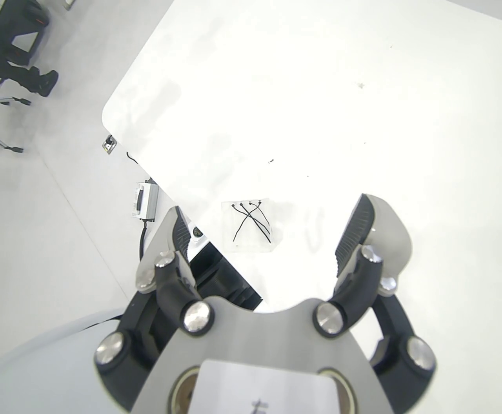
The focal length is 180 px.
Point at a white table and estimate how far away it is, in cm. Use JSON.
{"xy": [314, 98], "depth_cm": 33.5}
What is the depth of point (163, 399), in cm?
4.4
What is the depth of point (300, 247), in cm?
32.0
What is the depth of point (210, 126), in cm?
39.3
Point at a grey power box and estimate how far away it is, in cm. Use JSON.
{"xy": [144, 199], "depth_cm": 118.7}
